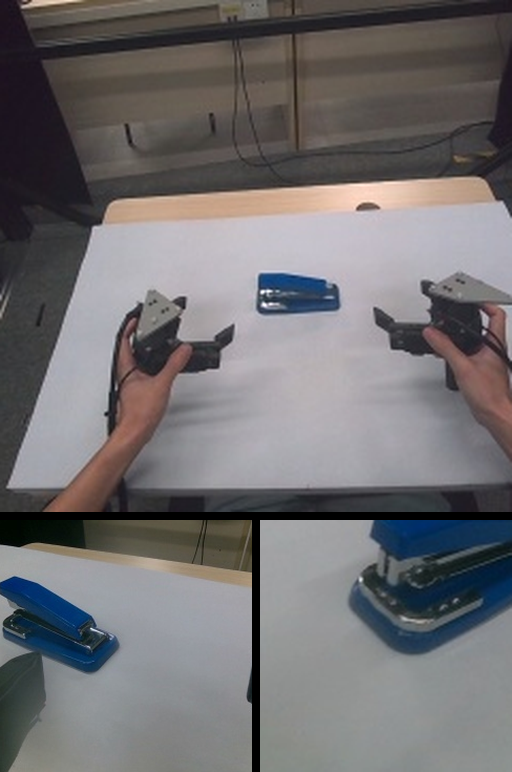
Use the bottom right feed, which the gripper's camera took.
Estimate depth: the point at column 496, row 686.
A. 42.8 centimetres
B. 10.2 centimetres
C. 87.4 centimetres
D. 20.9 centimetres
D
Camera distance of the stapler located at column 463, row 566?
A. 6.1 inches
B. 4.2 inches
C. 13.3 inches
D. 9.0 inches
D
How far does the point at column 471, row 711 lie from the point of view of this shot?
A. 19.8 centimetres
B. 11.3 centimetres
A
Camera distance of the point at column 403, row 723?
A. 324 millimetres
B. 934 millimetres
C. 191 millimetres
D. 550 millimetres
C
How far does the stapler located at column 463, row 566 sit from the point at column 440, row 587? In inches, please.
0.7 inches
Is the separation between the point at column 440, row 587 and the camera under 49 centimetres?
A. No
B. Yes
B
